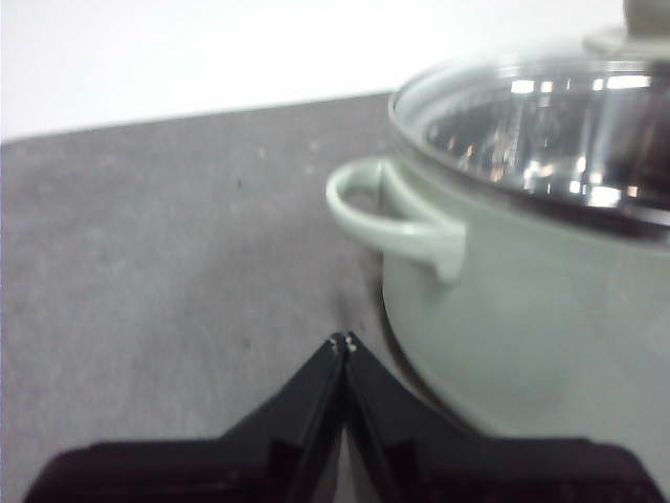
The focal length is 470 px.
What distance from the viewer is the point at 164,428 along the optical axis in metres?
0.250

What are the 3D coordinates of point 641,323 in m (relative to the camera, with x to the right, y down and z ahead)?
(0.088, 0.021, 0.142)

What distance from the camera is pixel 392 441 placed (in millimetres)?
75

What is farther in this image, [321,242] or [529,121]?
[321,242]

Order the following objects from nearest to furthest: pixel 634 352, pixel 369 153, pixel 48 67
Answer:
pixel 634 352
pixel 369 153
pixel 48 67

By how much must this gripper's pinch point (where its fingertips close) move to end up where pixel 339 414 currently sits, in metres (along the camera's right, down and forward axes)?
(-0.002, 0.009, -0.009)

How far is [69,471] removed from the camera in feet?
0.175

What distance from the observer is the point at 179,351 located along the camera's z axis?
29.7cm

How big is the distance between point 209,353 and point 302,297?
74 mm

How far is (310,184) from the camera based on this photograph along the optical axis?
0.492m

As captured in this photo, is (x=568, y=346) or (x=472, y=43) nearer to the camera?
(x=568, y=346)

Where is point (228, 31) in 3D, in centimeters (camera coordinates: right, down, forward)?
(-16.7, -32.1, 69.8)

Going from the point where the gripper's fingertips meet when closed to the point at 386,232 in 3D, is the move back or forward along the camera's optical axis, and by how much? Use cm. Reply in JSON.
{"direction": "forward", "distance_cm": 4.6}

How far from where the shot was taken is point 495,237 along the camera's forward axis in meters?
0.158

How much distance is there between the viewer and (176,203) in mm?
473

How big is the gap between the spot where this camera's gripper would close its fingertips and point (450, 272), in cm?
6.8

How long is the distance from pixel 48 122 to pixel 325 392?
0.773 metres

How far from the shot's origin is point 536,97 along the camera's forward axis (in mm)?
306

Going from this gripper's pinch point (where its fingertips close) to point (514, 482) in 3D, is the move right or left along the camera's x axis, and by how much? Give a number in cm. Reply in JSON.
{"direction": "right", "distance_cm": 1.8}

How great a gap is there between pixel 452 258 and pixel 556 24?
82.8cm

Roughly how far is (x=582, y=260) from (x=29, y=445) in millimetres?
272

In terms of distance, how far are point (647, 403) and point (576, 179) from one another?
0.730 ft

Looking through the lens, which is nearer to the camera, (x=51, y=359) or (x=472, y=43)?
(x=51, y=359)

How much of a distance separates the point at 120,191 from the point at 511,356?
45.5 centimetres

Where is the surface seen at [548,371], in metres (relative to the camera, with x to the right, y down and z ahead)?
(0.072, 0.042, 0.167)

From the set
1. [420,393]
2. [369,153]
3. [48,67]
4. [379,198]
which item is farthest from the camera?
[48,67]

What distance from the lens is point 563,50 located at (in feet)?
0.985
